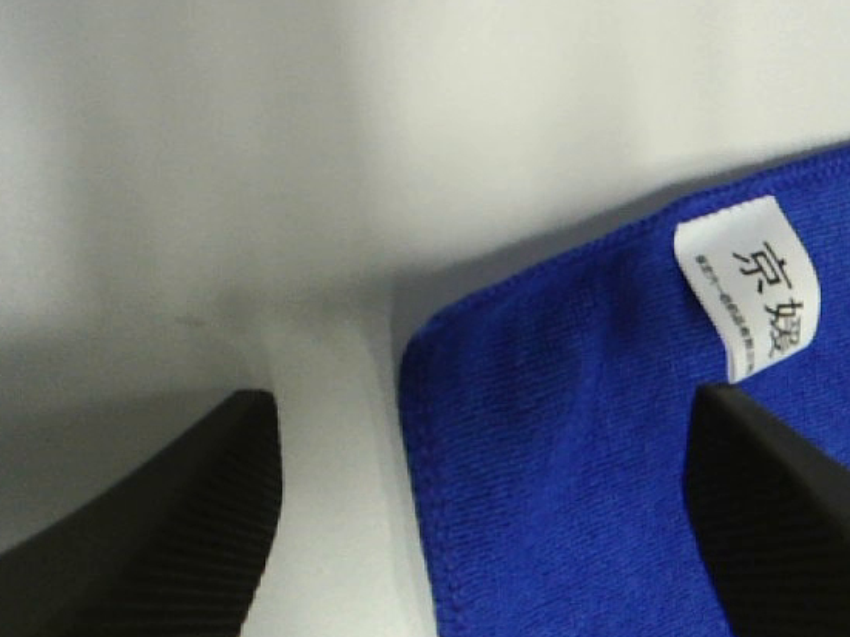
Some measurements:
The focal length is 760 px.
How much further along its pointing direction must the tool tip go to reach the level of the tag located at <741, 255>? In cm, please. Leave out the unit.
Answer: 3.9
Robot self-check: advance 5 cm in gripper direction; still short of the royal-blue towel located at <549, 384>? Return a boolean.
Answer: false
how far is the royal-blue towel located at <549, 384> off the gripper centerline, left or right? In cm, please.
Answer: right: 1.4
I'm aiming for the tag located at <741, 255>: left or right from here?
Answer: right
